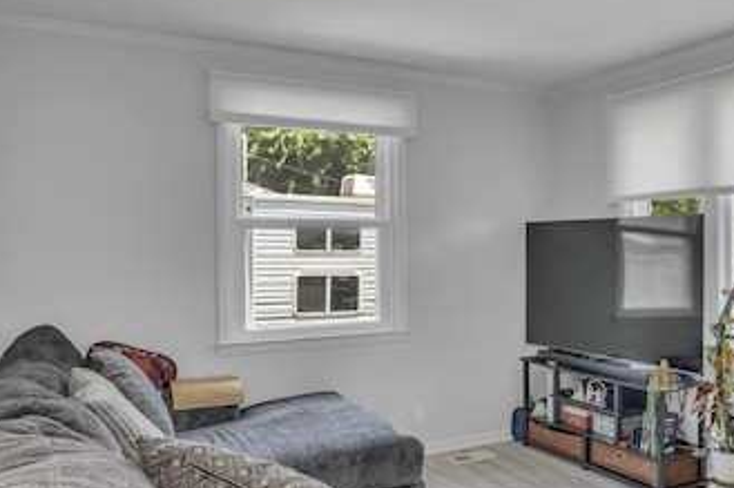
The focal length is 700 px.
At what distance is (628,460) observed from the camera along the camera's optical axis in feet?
12.1

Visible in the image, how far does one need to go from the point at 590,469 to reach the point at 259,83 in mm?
2919

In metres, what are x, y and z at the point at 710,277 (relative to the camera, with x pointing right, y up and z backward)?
(1.89, -0.18, -3.61)

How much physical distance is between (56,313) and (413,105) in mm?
2284

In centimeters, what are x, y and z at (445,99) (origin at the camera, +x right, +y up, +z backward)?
(52, 94, -454)

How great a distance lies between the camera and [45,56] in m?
3.70

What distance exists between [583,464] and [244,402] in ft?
6.55

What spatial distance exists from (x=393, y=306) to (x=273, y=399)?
3.03 ft

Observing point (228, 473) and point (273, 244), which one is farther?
point (273, 244)

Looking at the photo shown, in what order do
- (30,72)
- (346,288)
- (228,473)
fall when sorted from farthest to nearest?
(346,288) → (30,72) → (228,473)

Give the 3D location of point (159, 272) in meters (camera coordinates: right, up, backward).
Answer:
(-1.07, -0.16, -3.88)

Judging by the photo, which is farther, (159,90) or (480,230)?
(480,230)

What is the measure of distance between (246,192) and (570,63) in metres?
2.06

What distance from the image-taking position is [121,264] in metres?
3.82

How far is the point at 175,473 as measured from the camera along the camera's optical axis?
5.06 feet

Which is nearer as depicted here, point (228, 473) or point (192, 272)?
point (228, 473)

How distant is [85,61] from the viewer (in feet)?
12.4

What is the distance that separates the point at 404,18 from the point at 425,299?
1.81 metres

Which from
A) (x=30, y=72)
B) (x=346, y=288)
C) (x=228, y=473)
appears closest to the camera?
(x=228, y=473)

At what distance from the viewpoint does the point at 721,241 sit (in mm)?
3560

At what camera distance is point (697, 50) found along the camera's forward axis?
3.64 meters

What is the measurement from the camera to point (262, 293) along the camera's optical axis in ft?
13.6

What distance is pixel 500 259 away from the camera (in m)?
4.73
